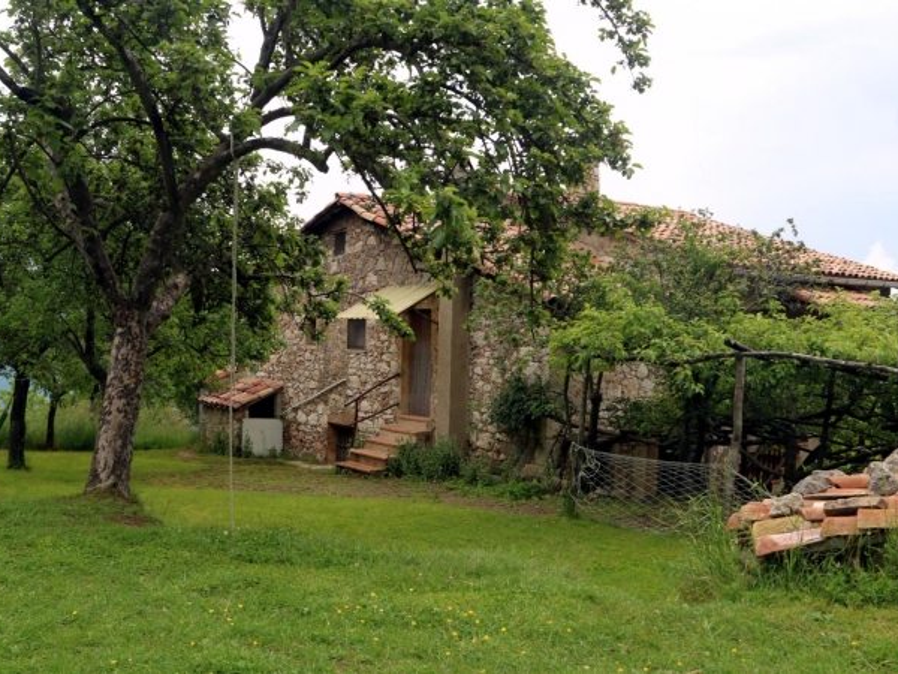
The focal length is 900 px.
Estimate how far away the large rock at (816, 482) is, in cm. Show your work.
Endpoints: (792, 487), (843, 475)
Physical span: about 38.4 cm
Span in the image = sqrt((843 - 792)^2 + (487 - 475)^2) = 52 px
Depth = focal length * physical span / span in the image = 900 * 38.4 / 52 = 664.6 cm
